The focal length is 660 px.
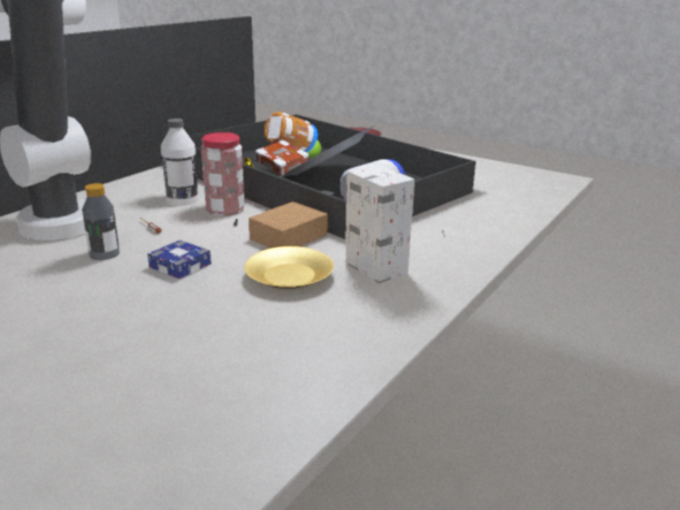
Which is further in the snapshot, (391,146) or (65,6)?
(391,146)

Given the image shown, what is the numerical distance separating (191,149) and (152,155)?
51.6 cm

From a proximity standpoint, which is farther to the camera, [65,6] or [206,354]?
[65,6]

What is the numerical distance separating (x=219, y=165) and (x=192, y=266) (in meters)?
0.270

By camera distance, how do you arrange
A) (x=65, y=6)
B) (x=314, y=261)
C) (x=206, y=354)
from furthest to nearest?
1. (x=65, y=6)
2. (x=314, y=261)
3. (x=206, y=354)

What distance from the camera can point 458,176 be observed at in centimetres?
141.6

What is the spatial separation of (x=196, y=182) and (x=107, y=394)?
66.8 centimetres

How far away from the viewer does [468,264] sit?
1141 mm

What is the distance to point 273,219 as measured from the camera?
1.198 meters

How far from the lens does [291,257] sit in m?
1.131

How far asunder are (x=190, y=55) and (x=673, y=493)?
1729 millimetres

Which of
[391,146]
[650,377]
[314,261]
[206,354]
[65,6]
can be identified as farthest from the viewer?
[650,377]

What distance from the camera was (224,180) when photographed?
129.0 cm

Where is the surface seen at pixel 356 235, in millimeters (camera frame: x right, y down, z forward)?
(27, -33, 1090)

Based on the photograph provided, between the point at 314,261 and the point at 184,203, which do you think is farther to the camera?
the point at 184,203

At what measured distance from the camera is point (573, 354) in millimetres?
2237

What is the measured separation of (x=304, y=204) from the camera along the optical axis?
1.284 meters

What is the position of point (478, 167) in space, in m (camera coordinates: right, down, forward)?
(0.350, -0.222, 1.655)

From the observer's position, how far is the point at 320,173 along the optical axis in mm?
1582

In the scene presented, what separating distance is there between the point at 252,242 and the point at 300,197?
14.4 centimetres

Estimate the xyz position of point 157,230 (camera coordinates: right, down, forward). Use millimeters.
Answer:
(-343, -45, 1232)

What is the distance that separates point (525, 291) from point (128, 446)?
7.094 ft

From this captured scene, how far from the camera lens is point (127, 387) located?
0.809 meters
